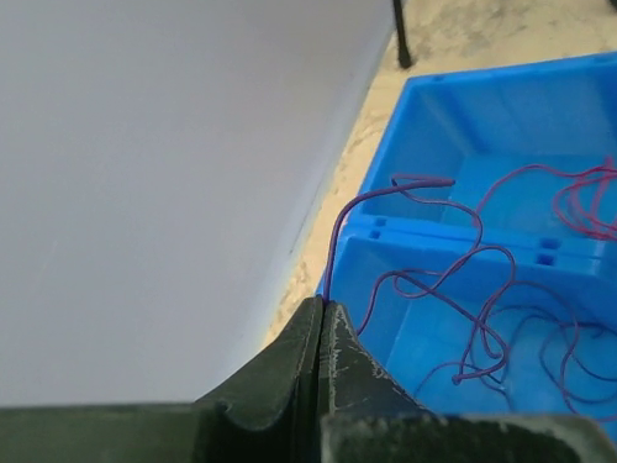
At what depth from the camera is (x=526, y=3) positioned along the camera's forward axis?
536 millimetres

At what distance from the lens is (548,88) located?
349 millimetres

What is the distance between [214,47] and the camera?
55.1 centimetres

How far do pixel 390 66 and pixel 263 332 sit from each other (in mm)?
393

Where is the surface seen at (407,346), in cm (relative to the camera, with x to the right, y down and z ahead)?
(9.1, 10.5, 43.3)

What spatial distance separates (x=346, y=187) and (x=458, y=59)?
0.674 feet

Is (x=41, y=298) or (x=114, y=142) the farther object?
(x=114, y=142)

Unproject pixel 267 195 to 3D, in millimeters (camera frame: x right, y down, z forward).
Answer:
(-50, -44, 607)

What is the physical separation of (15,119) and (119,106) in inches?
3.53

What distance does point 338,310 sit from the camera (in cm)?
13.7

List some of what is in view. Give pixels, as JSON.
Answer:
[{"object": "held wire", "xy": [374, 191]}]

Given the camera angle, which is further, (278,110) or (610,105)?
(278,110)

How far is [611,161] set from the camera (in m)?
0.382

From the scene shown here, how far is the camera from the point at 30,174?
1.469 feet

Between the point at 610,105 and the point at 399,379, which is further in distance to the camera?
the point at 399,379

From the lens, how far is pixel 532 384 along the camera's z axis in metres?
0.347

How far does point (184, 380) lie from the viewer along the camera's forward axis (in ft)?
1.810

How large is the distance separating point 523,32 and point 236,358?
0.503 m
